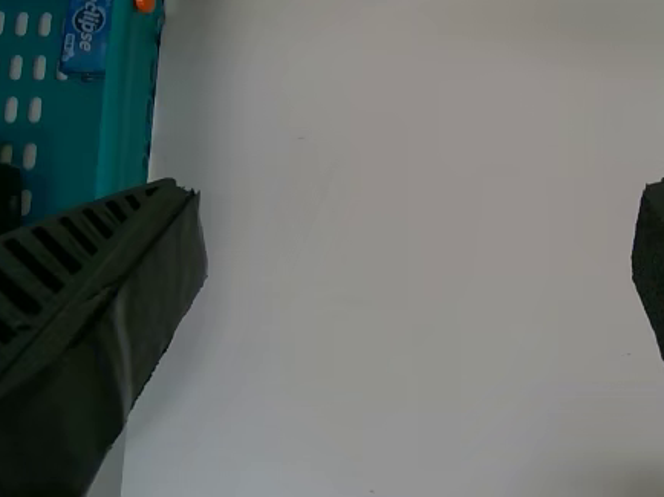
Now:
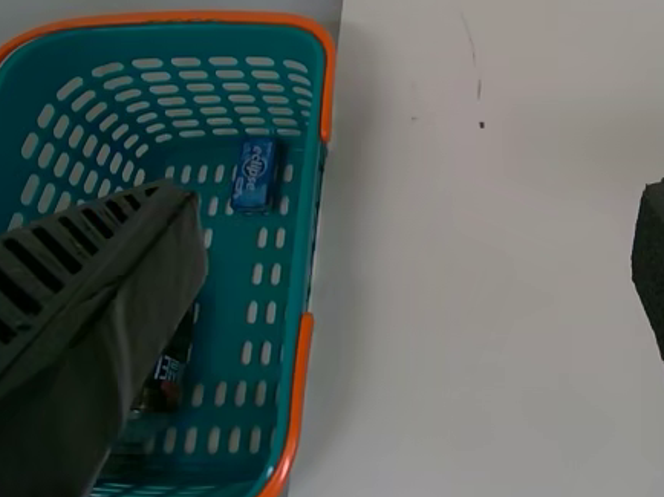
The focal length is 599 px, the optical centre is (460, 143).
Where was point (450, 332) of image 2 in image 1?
[326, 254]
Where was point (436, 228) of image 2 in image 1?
[312, 123]
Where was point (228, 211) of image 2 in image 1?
[60, 76]
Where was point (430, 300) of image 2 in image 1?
[302, 214]
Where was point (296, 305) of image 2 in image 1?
hidden
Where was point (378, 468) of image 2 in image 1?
[236, 414]
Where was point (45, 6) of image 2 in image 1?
out of view
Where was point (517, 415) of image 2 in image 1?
[404, 350]
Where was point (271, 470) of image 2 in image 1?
hidden
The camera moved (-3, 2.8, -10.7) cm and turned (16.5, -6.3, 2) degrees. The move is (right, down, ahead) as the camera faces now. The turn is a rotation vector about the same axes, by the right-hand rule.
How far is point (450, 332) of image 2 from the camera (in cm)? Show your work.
In image 1: (326, 254)
Lens distortion: small
With the camera's turn undone = (326, 254) rotated by (-16.5, 6.3, -2) degrees = (391, 448)
Disparity in y = 448 - 332 = 116 px
Pixels from centre = 448 - 143 = 305 px
Depth = (focal length × move down - pixels from centre × move ahead) / disparity = (599 × 2.8 - 305 × (-10.7)) / 116 = (1677.2 - (-3263.5)) / 116 = 4940.7 / 116 = 42.6 cm
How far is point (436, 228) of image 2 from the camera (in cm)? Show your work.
In image 1: (312, 123)
Lens distortion: small
With the camera's turn undone = (312, 123) rotated by (-16.5, 6.3, -2) degrees = (379, 302)
Disparity in y = 302 - 228 = 74 px
Pixels from centre = 302 - 143 = 159 px
Depth = (focal length × move down - pixels from centre × move ahead) / disparity = (599 × 2.8 - 159 × (-10.7)) / 74 = (1677.2 - (-1701.3)) / 74 = 3378.5 / 74 = 45.7 cm
